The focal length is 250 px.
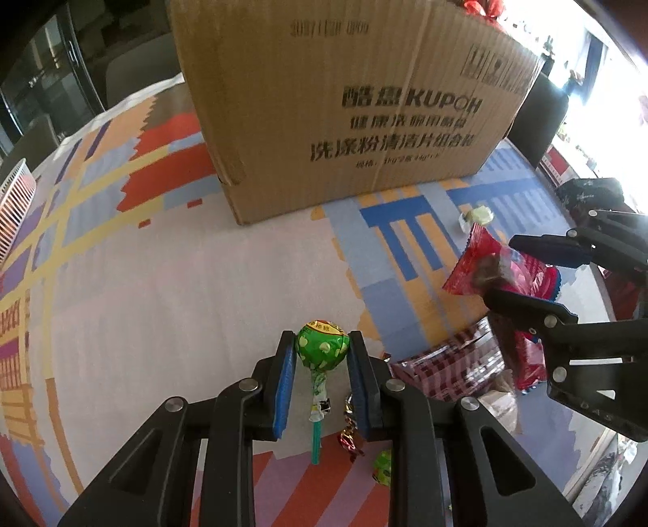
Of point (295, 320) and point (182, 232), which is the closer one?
point (295, 320)

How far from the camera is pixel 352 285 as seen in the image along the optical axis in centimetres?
15.4

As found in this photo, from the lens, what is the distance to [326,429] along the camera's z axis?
12.0 centimetres

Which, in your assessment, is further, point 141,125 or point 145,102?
point 145,102

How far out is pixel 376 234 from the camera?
0.170 metres

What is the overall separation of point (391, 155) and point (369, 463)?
0.624ft

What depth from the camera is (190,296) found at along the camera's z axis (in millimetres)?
147

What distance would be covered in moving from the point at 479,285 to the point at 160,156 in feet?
1.009

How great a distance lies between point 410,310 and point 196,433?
133mm

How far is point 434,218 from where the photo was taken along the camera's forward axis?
0.585ft

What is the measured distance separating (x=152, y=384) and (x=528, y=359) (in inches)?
9.90

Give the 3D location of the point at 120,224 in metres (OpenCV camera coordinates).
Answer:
(-0.182, -0.047, 0.169)

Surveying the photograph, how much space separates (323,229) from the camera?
0.169m

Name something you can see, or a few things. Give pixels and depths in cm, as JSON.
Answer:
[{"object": "green lollipop", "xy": [322, 347], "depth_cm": 10.3}, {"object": "patterned cloth", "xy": [170, 292], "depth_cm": 14.7}, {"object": "large cardboard box", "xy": [348, 101], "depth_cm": 9.9}]

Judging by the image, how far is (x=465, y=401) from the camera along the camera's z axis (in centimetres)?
6.5

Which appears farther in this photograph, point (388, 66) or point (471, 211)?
point (471, 211)

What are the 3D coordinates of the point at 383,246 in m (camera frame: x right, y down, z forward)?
(0.042, -0.020, 0.166)

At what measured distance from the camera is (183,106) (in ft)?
0.829
